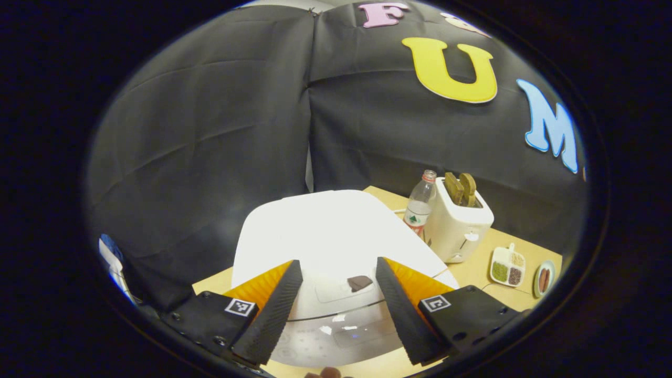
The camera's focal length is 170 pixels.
What's the distance between the spot at (405, 127) and the spot at (276, 141)?
[A] 0.250 m
[B] 0.455 m
B
delta depth the spot at (405, 127) vs the spot at (448, 201)?
[A] 0.140 m
[B] 0.223 m
[C] 0.566 m
[D] 0.355 m
A
distance camera the spot at (276, 141)
[A] 0.577 m
[B] 1.121 m
[C] 2.178 m
[D] 4.233 m
A
The spot at (419, 157) or the spot at (294, 184), which one's closer?
[A] the spot at (419, 157)
[B] the spot at (294, 184)
A
